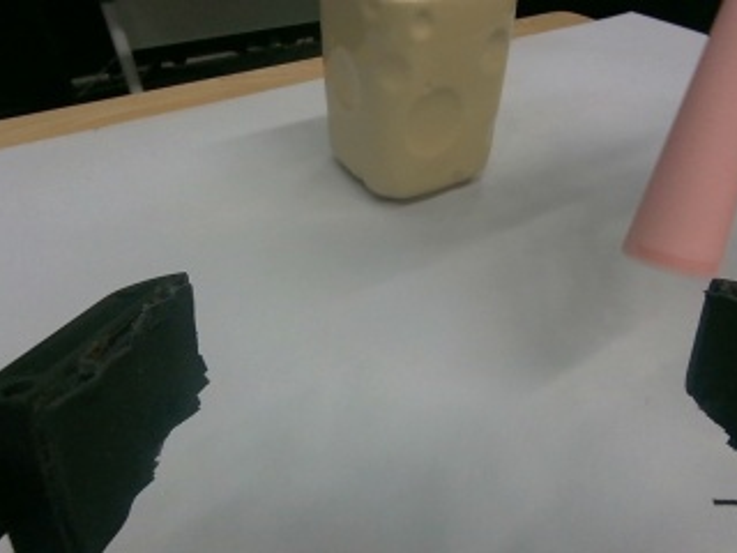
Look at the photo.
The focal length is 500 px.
<question>Measure how far the spot at pixel (192,441) and the pink handle at (708,139) are from each other. Use centimeters.</question>
<answer>20.4 cm.</answer>
<question>Need depth of the pink handle at (708,139) from the camera. Use centimeters.</question>
<answer>15.3 cm.</answer>
<question>What's the as-the-crow-flies distance from the spot at pixel (394,116) to the spot at pixel (153,77)? Use centimeters.</question>
<answer>189.0 cm.</answer>
<question>Tell me the distance from the viewpoint to the spot at pixel (238,229). Use centimeters.</question>
<answer>27.7 cm.</answer>
<question>Estimate, in the real 3D scene, the distance from the spot at pixel (415,229) to the spot at pixel (196,226). Use centimeters.</question>
<answer>12.0 cm.</answer>
<question>Which of the spot at pixel (196,226) or the spot at pixel (153,77) is the shorter distance from the camera?</question>
<answer>The spot at pixel (196,226).</answer>
<question>The spot at pixel (394,116) — depth? Use centimeters.</question>
<answer>25.0 cm.</answer>
<question>Give the depth of the spot at pixel (415,229) relative to the camera. Use centimeters.</question>
<answer>27.6 cm.</answer>
